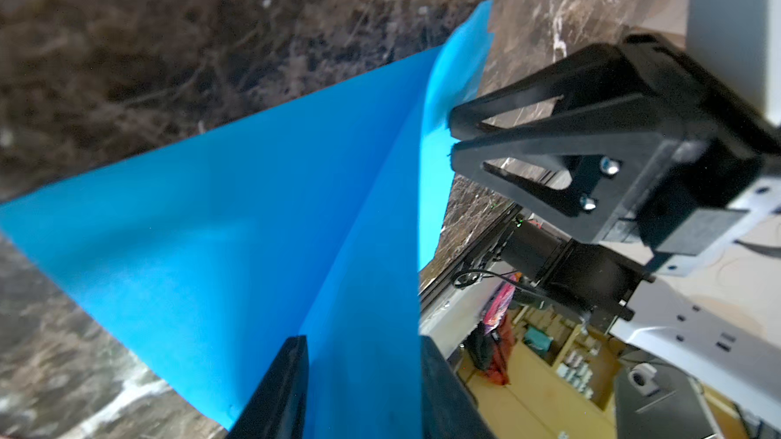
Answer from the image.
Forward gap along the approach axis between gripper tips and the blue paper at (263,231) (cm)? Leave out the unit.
3.3
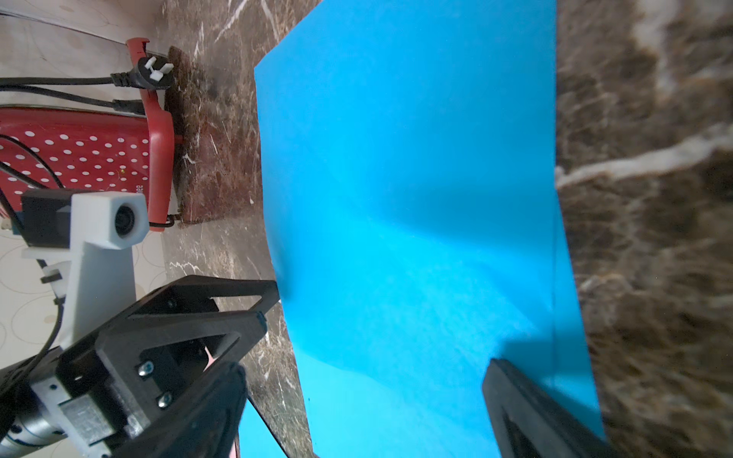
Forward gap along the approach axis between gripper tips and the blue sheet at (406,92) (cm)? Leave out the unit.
5.8
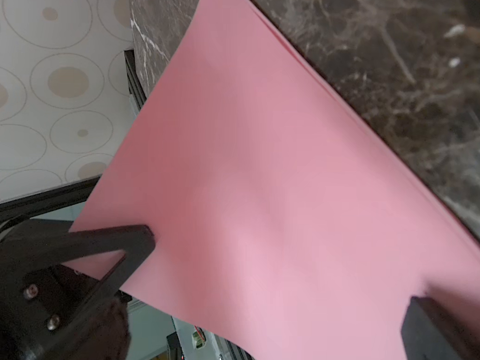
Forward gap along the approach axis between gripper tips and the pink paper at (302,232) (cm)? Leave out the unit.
4.6
